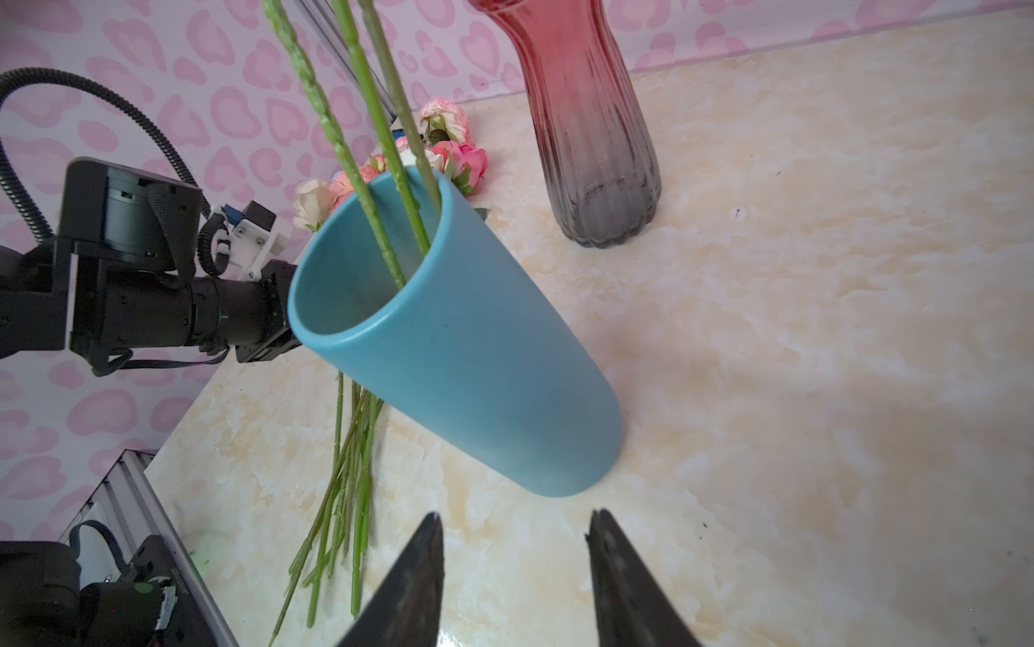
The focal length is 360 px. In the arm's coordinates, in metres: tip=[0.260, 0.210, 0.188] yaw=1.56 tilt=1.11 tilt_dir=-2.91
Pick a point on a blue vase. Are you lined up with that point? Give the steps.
Blue vase: pixel (465, 349)
Spot straight below the gripper: (631, 559)
Offset right in the picture ≈ -0.014 m
Offset up in the picture ≈ 0.052 m
Picture right, in the arm's axes = (cos(yaw), sin(yaw)) = (cos(1.56), sin(1.56)) = (0.011, 1.000)
Picture up, in the arm's axes = (-sin(yaw), cos(yaw)) = (-1.000, 0.011)
Move = offset right * picture right + offset up * picture up = -0.014 * (0.011, 1.000) + 0.052 * (-1.000, 0.011) = (-0.052, -0.013) m
New position = tip + move = (0.260, 0.210) + (-0.052, -0.013) = (0.208, 0.197) m
Length of the move = sqrt((-0.052)^2 + (-0.013)^2) = 0.054 m
Lined up (within 0.02 m)? 0.054 >= 0.02, so no
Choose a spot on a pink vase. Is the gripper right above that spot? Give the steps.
Pink vase: pixel (598, 153)
Spot straight below the gripper: (631, 559)
Offset right in the picture ≈ 0.037 m (measured in the arm's xy plane; from this camera angle, the point appears left of the landing spot)
Offset up in the picture ≈ 0.246 m
Picture right, in the arm's axes = (cos(yaw), sin(yaw)) = (cos(1.56), sin(1.56)) = (0.011, 1.000)
Picture up, in the arm's axes = (-sin(yaw), cos(yaw)) = (-1.000, 0.011)
Move = offset right * picture right + offset up * picture up = 0.037 * (0.011, 1.000) + 0.246 * (-1.000, 0.011) = (-0.246, 0.040) m
New position = tip + move = (0.260, 0.210) + (-0.246, 0.040) = (0.014, 0.250) m
Length of the move = sqrt((-0.246)^2 + 0.040^2) = 0.249 m
Lined up (within 0.02 m)? 0.249 >= 0.02, so no
